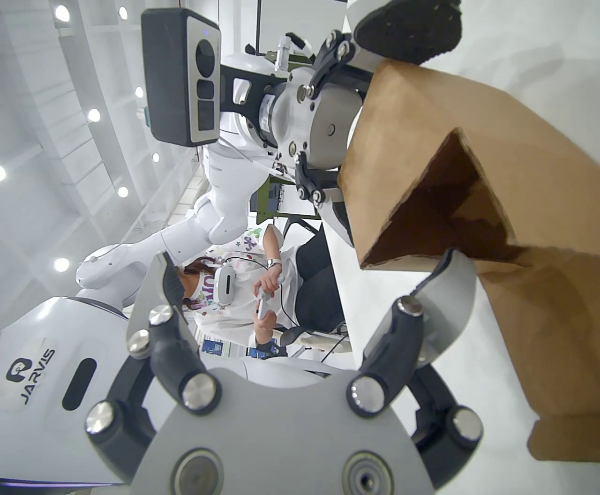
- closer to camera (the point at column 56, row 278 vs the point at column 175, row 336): point at column 175, row 336
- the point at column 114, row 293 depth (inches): 18.0
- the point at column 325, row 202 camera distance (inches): 6.6
